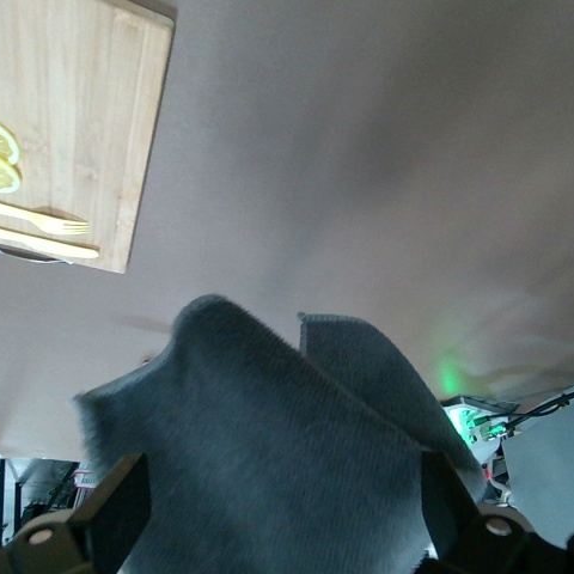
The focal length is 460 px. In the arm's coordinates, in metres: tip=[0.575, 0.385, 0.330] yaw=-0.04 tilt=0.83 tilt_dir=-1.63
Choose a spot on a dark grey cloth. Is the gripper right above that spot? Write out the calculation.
Dark grey cloth: at (281, 475)
Going straight down, the gripper lands at: (306, 22)
Gap right in the image ≈ -0.002 m
Gap up in the image ≈ -0.018 m
Image right, in the arm's axes = (cos(yaw), sin(yaw)) = (cos(-0.04), sin(-0.04)) = (0.999, -0.040)
Image up, in the arm's axes = (-sin(yaw), cos(yaw)) = (0.040, 0.999)
Move = gap right × image right + gap up × image up = -0.002 × (0.999, -0.040) + (-0.018) × (0.040, 0.999) = (-0.003, -0.018) m
Target = tip + move = (0.575, 0.385) + (-0.003, -0.018) = (0.572, 0.367) m
Distance to move = √((-0.003)² + (-0.018)²) = 0.018 m
Lined up (within 0.02 m)? 0.018 < 0.02, so yes
